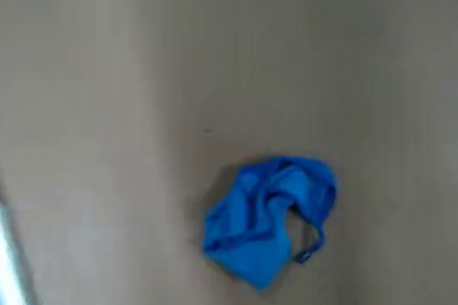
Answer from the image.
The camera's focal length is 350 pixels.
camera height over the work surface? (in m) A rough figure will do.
0.39
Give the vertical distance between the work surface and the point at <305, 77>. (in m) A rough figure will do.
0.00
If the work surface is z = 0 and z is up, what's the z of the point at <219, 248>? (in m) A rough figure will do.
0.02
